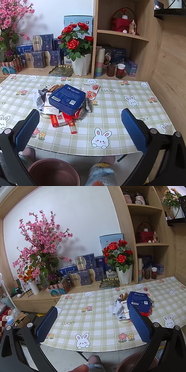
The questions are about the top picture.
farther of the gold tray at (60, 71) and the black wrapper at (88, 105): the gold tray
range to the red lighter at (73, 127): 16 inches
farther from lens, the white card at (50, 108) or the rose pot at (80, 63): the rose pot
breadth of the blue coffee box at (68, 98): 6 inches
